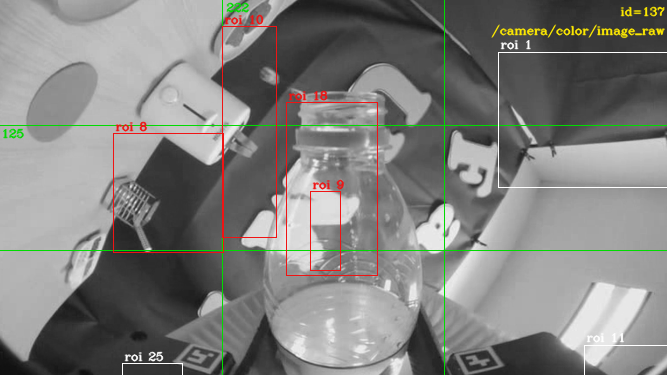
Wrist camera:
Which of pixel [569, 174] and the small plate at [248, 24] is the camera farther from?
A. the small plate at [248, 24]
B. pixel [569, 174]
B
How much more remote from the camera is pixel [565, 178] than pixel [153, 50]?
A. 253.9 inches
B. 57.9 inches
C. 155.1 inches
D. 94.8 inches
B
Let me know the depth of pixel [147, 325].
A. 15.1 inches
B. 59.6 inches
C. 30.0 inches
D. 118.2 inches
C
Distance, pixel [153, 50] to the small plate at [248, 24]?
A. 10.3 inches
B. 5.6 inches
A
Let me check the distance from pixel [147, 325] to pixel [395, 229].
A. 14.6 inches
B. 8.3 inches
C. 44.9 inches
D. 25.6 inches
C
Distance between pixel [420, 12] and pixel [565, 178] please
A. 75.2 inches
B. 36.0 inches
A
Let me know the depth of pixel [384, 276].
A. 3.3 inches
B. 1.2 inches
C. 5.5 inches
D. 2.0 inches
A
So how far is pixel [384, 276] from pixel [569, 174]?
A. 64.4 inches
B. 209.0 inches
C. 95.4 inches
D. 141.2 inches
C
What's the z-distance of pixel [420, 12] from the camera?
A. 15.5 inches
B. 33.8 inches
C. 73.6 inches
B
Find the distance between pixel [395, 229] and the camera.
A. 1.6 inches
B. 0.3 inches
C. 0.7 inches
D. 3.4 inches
D
